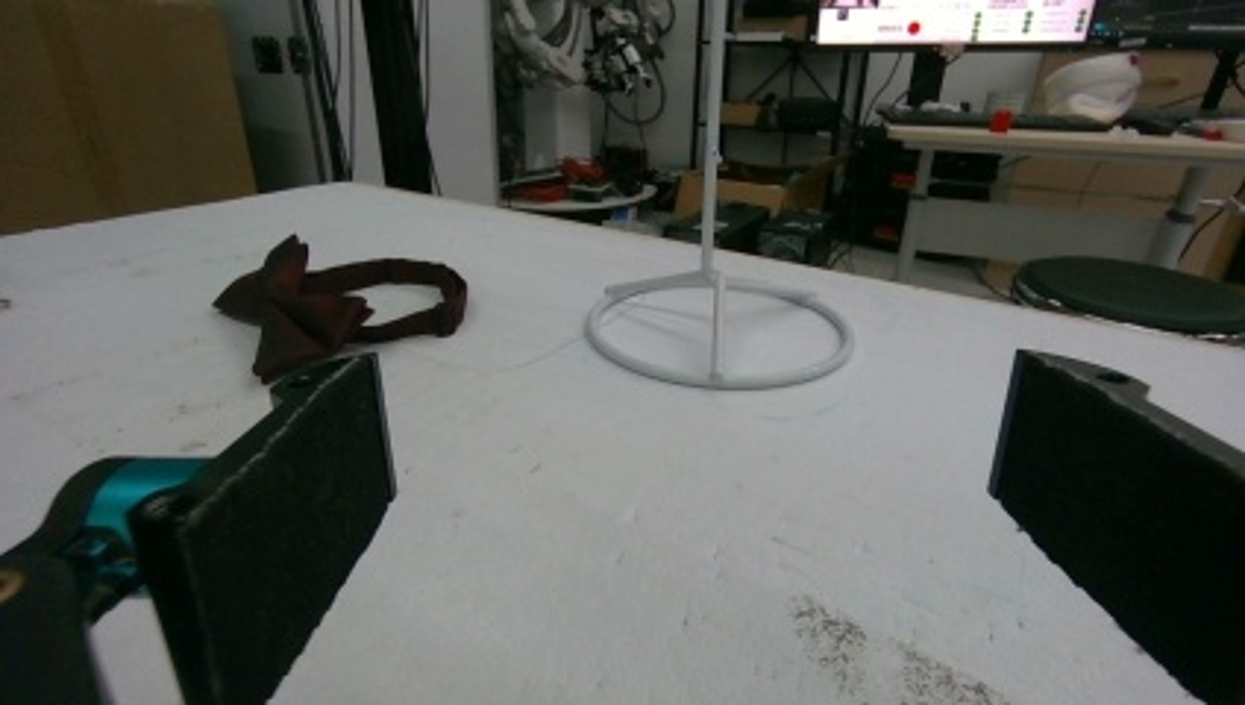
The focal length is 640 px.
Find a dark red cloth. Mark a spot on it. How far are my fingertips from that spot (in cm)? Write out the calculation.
Where the fingertips would meet: pixel (673, 400), depth ~ 11.2 cm
Dark red cloth: pixel (286, 301), depth ~ 30.1 cm
Forward = object depth - fingertip depth = 30.1 - 11.2 = 18.9 cm
Right of the fingertips ~ -16.8 cm
Down from the fingertips ~ -3.3 cm
Distance = sqrt(forward**2 + right**2 + down**2) = sqrt(18.9**2 + (-16.8)**2 + (-3.3)**2) = 25.5 cm
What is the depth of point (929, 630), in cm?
16.2
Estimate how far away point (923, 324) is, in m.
0.345
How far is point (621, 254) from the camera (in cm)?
45.8
